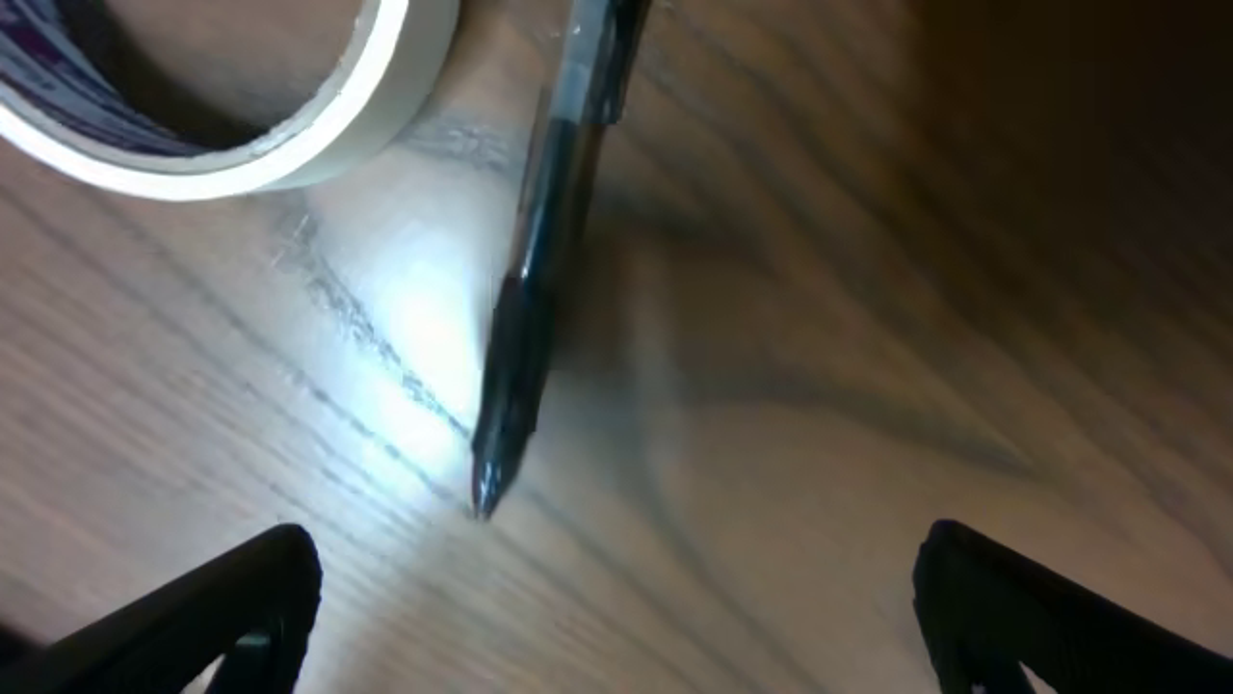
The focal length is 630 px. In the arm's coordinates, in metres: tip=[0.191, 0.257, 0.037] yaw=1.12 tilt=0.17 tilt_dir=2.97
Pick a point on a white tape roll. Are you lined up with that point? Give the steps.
White tape roll: at (232, 116)
Spot straight below the gripper: (621, 440)
Error right in the image ≈ -0.079 m
Error up in the image ≈ 0.069 m
Image right, in the arm's axes = (cos(yaw), sin(yaw)) = (cos(1.12), sin(1.12)) = (0.436, 0.900)
Image up, in the arm's axes = (-sin(yaw), cos(yaw)) = (-0.900, 0.436)
Move = error right * image right + error up * image up = -0.079 * (0.436, 0.900) + 0.069 * (-0.900, 0.436) = (-0.097, -0.041) m
Goal = tip + move = (0.191, 0.257) + (-0.097, -0.041) = (0.094, 0.216) m
Distance to move = sqrt((-0.097)^2 + (-0.041)^2) = 0.105 m
Lined up (within 0.02 m)? 0.105 >= 0.02, so no
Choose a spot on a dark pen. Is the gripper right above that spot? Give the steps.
Dark pen: at (542, 251)
Spot straight below the gripper: (621, 440)
Error right in the image ≈ -0.016 m
Error up in the image ≈ 0.043 m
Image right, in the arm's axes = (cos(yaw), sin(yaw)) = (cos(1.12), sin(1.12)) = (0.436, 0.900)
Image up, in the arm's axes = (-sin(yaw), cos(yaw)) = (-0.900, 0.436)
Move = error right * image right + error up * image up = -0.016 * (0.436, 0.900) + 0.043 * (-0.900, 0.436) = (-0.046, 0.004) m
Goal = tip + move = (0.191, 0.257) + (-0.046, 0.004) = (0.145, 0.261) m
Distance to move = sqrt((-0.046)^2 + 0.004^2) = 0.046 m
Lined up (within 0.02 m)? 0.046 >= 0.02, so no
